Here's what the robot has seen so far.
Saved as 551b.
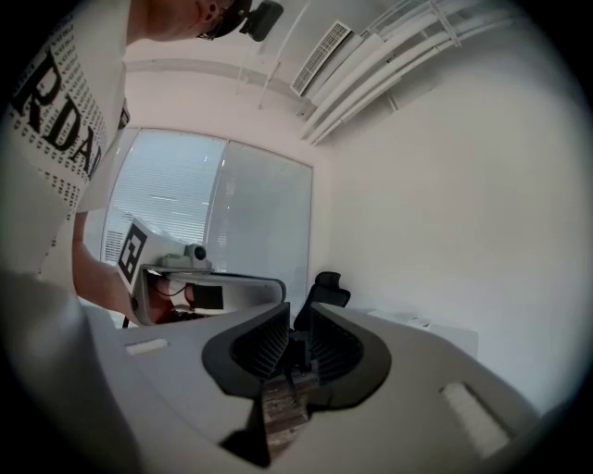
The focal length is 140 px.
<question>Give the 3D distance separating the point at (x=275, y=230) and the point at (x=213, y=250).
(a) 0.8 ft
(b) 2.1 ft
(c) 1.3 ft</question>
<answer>b</answer>
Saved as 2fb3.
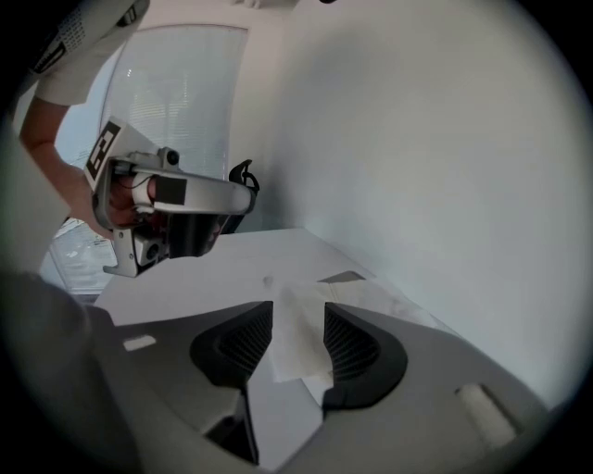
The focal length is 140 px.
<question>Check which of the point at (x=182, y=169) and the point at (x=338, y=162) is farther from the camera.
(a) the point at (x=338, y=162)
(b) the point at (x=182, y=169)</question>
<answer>b</answer>
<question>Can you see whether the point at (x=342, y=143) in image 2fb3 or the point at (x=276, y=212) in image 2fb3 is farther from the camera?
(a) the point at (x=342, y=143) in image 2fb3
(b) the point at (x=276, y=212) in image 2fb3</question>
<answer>b</answer>
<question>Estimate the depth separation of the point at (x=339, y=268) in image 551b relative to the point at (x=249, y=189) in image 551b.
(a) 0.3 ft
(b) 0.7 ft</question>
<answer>b</answer>
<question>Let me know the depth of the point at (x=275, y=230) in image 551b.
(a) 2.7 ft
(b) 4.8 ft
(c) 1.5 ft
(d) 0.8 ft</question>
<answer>b</answer>
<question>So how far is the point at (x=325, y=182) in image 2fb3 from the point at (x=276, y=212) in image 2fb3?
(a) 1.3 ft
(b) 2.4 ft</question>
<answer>a</answer>
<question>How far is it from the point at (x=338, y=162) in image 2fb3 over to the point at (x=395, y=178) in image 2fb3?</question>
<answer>0.6 ft.</answer>
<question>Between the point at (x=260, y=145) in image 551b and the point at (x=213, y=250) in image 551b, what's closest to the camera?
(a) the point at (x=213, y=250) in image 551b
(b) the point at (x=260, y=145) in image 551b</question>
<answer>a</answer>
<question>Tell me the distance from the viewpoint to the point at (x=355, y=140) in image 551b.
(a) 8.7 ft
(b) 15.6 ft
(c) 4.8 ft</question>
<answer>c</answer>
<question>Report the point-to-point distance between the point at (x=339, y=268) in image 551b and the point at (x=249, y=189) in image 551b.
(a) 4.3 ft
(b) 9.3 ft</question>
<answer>a</answer>
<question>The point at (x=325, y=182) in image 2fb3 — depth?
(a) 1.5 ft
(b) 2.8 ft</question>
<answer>a</answer>
